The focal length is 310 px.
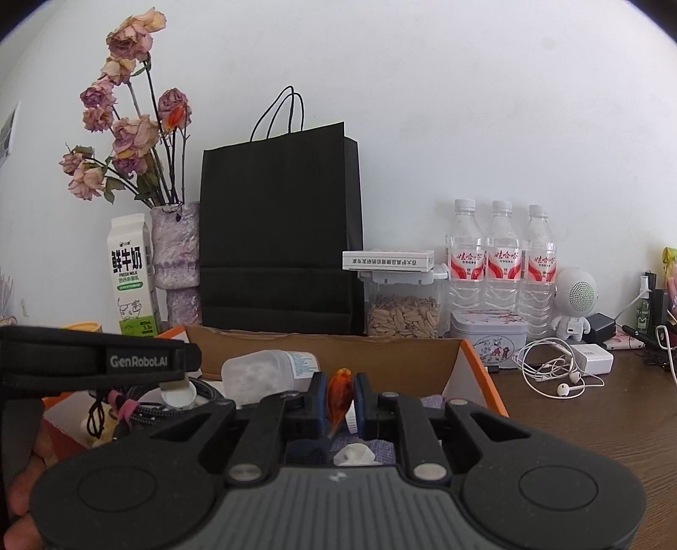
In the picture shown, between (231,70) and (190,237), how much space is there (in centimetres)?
38.1

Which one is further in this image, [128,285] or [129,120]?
[128,285]

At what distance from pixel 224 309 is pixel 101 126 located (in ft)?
1.49

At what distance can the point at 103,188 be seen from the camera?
0.42 m

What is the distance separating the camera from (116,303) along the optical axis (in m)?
0.46

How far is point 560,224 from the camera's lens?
43.1cm

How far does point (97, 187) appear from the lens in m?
0.41

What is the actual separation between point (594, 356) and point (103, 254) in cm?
109.1

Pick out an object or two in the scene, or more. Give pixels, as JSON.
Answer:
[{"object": "grey cloth", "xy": [427, 402]}]

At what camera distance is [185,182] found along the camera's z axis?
0.57 metres

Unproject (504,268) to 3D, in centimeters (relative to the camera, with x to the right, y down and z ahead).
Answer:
(24.9, -5.6, 42.7)

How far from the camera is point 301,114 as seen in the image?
48.9cm

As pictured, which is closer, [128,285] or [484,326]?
[484,326]

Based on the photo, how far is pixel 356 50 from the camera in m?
0.44

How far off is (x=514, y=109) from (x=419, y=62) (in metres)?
0.18

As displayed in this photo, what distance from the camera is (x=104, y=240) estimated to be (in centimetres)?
68.1

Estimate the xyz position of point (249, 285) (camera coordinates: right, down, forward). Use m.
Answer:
(-0.137, -0.031, 0.469)

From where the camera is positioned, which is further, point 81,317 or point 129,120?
point 81,317
